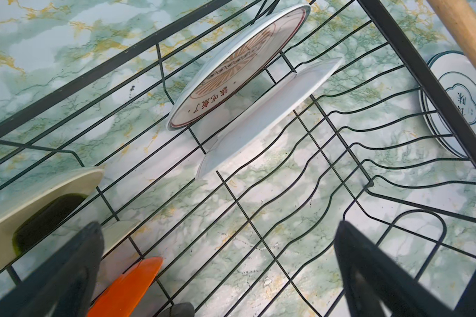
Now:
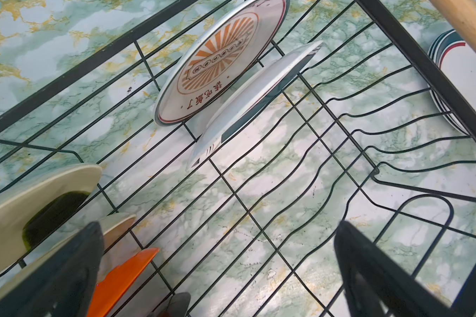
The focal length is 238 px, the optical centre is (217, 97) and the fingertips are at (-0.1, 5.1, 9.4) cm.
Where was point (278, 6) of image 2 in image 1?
[296, 20]
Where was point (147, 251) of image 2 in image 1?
[151, 260]
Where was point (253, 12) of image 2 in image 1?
[273, 24]
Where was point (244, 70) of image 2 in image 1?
[251, 77]
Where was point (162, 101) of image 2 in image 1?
[179, 108]
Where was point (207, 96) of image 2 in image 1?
[213, 101]
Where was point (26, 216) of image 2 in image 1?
[20, 220]
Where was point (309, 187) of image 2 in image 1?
[309, 198]
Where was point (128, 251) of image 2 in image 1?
[125, 257]
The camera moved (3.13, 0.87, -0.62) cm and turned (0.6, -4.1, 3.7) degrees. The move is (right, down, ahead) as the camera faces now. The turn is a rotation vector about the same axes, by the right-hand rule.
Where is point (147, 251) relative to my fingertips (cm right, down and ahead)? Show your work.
Match in image 1: (151, 260)
Lens distortion: small
Corrected for the turn = (151, 260) rotated by (-0.6, 4.1, -3.7) degrees = (179, 264)
Parallax in x = 179 - 147 = 32 px
Pixels from centre = 179 - 217 = -38 px
Depth = (focal length * move right - pixels from centre * move ahead) / parallax = (238 * 3.13 - (-38) * (-0.62)) / 32 = (744.94 - 23.56) / 32 = 721.38 / 32 = 22.5 cm
Right of the camera: about -6.7 cm
Down from the camera: about 13.7 cm
Offset = (right, down, depth) - fingertips = (-6.7, 13.7, 22.5) - (-0.1, 5.1, 9.4) = (-6.6, 8.6, 13.1) cm
Between the fingers? no
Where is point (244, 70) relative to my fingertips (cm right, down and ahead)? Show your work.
Match in image 1: (251, 77)
Lens distortion: small
Corrected for the turn = (251, 77) rotated by (-0.6, 4.1, -3.7) degrees = (267, 77)
Parallax in x = 267 - 244 = 23 px
Pixels from centre = 267 - 217 = 50 px
Depth = (focal length * move right - pixels from centre * move ahead) / parallax = (238 * 3.13 - 50 * (-0.62)) / 23 = (744.94 - (-31)) / 23 = 775.94 / 23 = 33.7 cm
Right of the camera: about 3.8 cm
Down from the camera: about -3.6 cm
Offset = (right, down, depth) - fingertips = (3.8, -3.6, 33.7) - (-0.1, 5.1, 9.4) = (3.9, -8.7, 24.3) cm
Between the fingers? no
